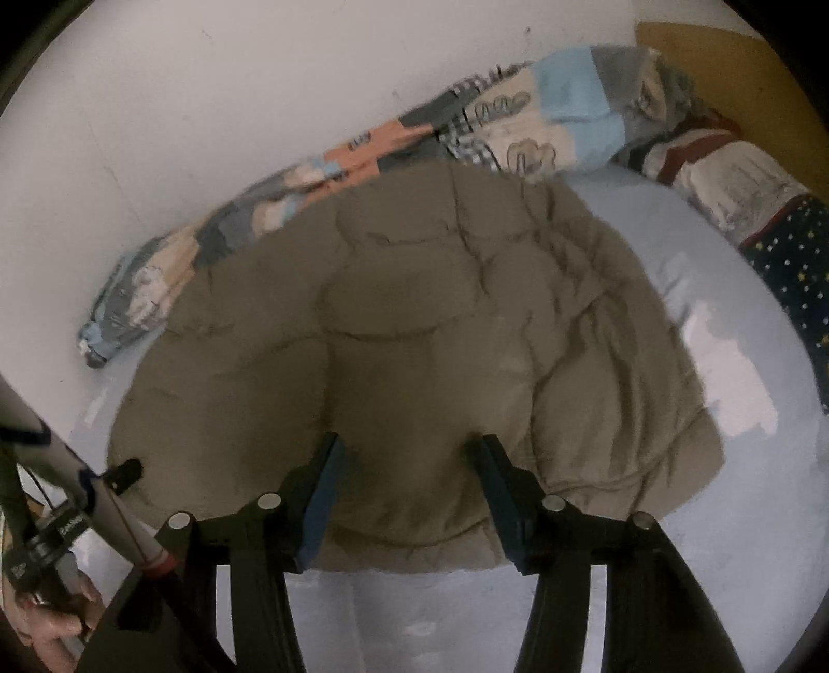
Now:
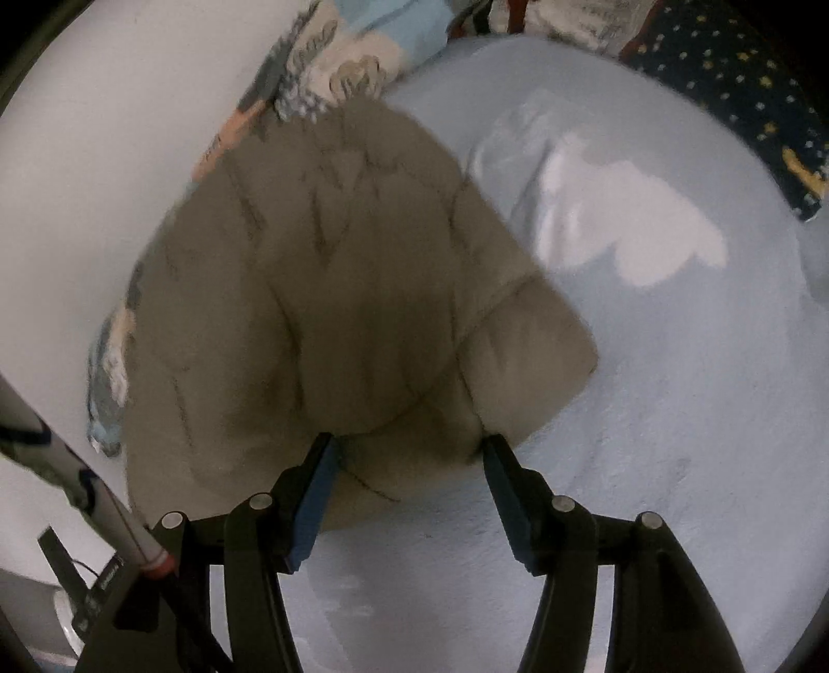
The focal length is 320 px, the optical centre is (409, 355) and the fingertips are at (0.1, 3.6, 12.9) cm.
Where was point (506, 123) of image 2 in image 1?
[655, 275]
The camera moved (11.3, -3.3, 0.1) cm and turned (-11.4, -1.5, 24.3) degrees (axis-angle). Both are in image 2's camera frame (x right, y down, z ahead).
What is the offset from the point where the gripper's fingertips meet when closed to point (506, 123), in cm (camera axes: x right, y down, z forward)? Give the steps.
Same point in image 1: (655, 275)
Lens distortion: too large to triangulate
Depth by eye ≈ 21.4 cm
Right of the camera ≈ 8.5 cm
Down from the camera ≈ -20.2 cm
From the fingertips = (right, down, depth) − fingertips = (8.5, -20.2, 21.4) − (0.1, 3.6, 12.9) = (8.4, -23.8, 8.5) cm
Between the fingers? no
